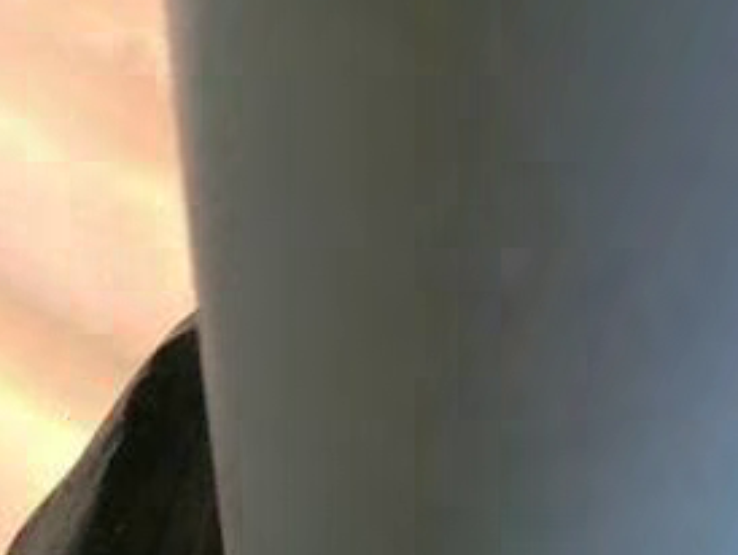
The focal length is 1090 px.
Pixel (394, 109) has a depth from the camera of 2.1 in.
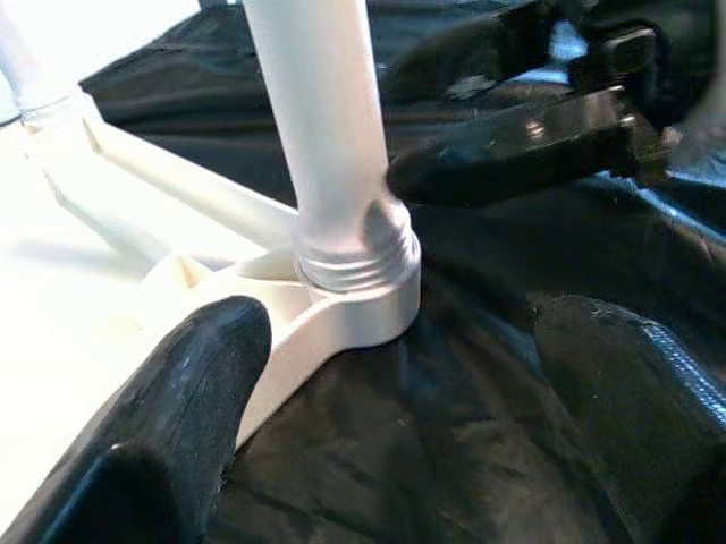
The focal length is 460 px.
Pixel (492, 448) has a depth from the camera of 6.0 in.
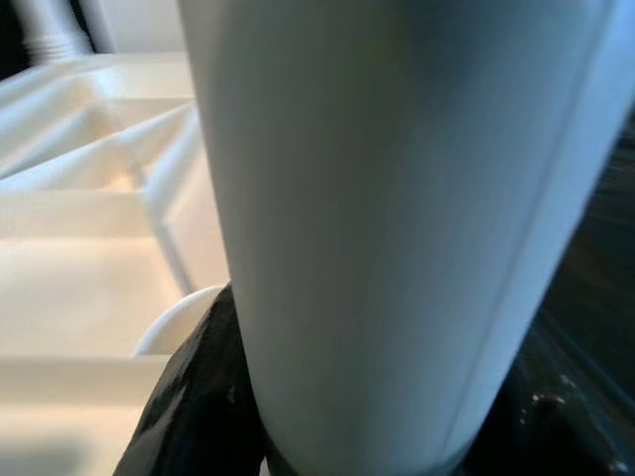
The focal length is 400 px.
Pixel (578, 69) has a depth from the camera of 1.8 in.
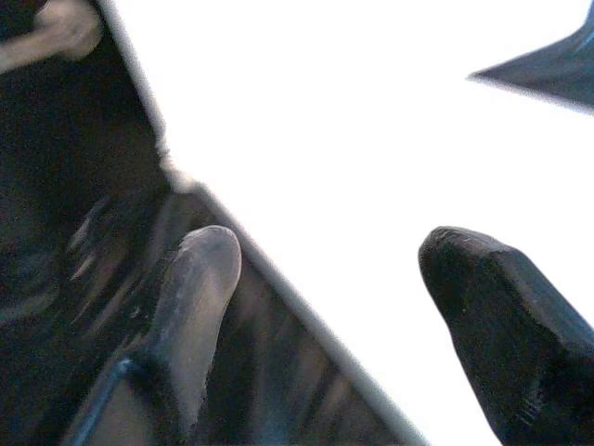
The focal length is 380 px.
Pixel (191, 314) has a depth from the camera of 2.6 in.
